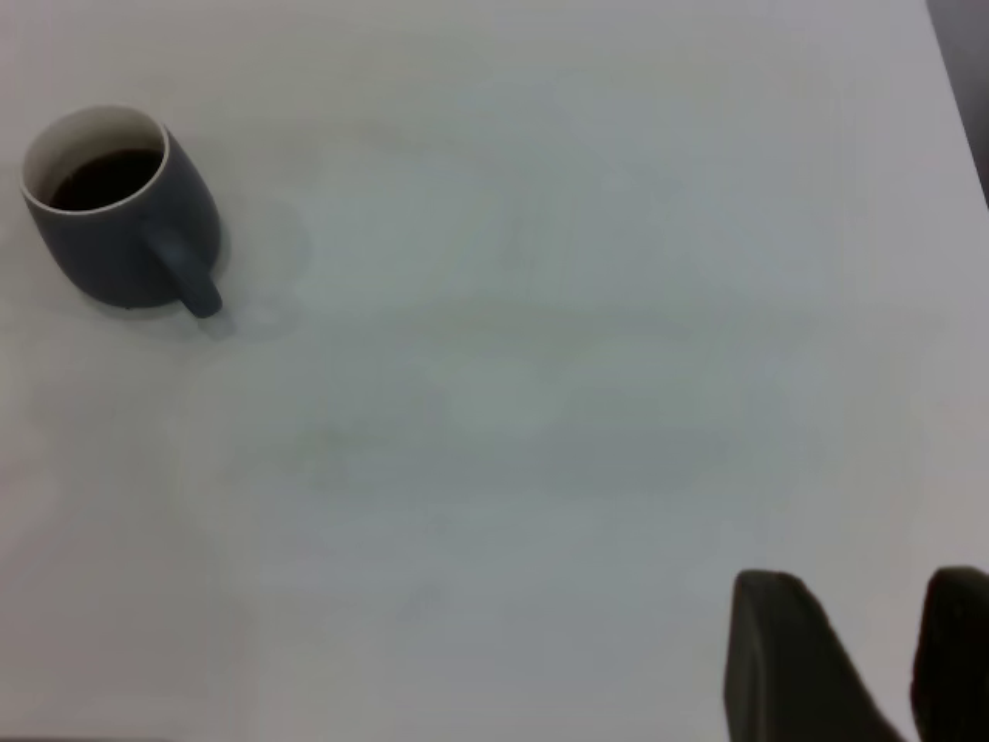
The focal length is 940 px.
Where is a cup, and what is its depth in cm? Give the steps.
Location: (121, 207)
Endpoints: (71, 114), (172, 300)
Size in the image = √((172 − 71)² + (300 − 114)²) = 212 px
Actual size ≈ 11.7 cm
Distance = focal length × actual size ÷ size in the image = 940 × 11.7 ÷ 212 = 51.9 cm
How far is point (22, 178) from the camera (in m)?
0.508
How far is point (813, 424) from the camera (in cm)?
52.0
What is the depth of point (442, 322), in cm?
55.4
